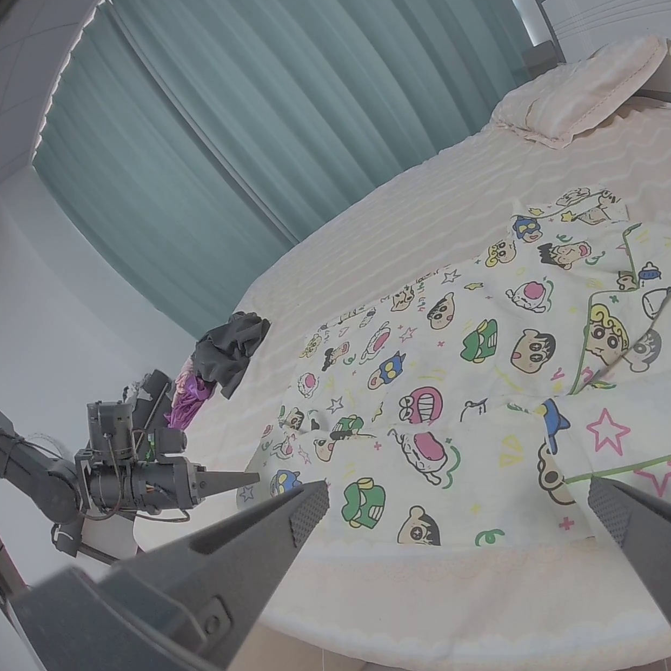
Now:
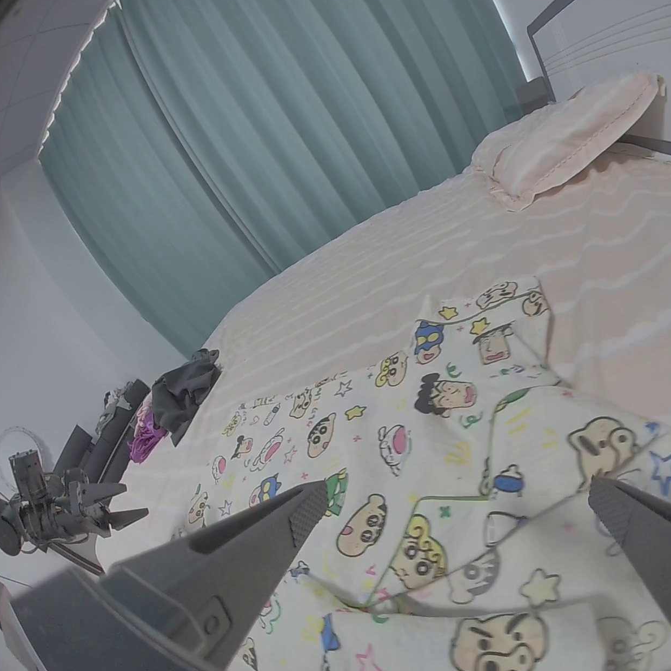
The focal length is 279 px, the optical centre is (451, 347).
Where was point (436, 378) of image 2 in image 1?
[550, 246]
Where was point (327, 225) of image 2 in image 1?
[345, 192]
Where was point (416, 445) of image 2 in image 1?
[556, 282]
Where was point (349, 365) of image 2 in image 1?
[445, 265]
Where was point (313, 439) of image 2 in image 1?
[434, 317]
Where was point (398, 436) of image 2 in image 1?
[529, 289]
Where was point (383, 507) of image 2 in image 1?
[540, 336]
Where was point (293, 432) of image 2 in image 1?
[403, 320]
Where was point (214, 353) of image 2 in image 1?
[252, 314]
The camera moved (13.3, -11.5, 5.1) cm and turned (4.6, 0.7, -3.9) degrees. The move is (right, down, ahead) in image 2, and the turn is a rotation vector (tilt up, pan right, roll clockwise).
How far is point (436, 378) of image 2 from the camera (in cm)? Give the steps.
Match in image 1: (550, 246)
Lens distortion: too large to triangulate
Estimated depth ≈ 26.1 cm
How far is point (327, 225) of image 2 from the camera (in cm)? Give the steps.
Match in image 1: (345, 192)
Lens distortion: too large to triangulate
Estimated depth ≈ 141.8 cm
